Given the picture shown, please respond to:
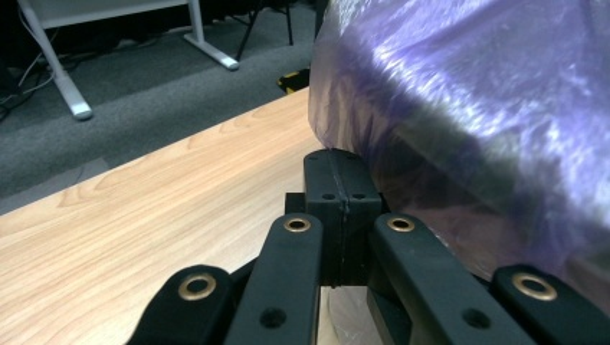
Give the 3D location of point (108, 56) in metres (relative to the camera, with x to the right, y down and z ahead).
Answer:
(-1.073, -0.634, 1.692)

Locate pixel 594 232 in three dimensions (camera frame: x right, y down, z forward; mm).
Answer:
(60, 12, 64)

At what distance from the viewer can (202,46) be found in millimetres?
1806

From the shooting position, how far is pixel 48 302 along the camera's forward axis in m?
0.212

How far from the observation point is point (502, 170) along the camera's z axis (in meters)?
0.074

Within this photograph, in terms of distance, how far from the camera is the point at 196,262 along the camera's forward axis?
242 millimetres

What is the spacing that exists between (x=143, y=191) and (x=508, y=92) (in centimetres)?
29.1

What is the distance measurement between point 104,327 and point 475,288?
235mm

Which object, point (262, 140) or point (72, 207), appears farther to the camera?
point (262, 140)

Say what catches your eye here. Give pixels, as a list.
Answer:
- purple film (461,108)

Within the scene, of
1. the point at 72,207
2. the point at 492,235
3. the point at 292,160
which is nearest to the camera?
the point at 492,235

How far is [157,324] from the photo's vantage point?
51 mm

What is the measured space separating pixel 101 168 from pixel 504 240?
1331 mm

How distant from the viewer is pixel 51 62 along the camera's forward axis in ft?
4.563

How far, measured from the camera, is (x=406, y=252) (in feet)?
0.218

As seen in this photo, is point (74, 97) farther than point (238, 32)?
No

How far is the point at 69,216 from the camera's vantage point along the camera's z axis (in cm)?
26.0

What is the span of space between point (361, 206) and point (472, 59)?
0.054m
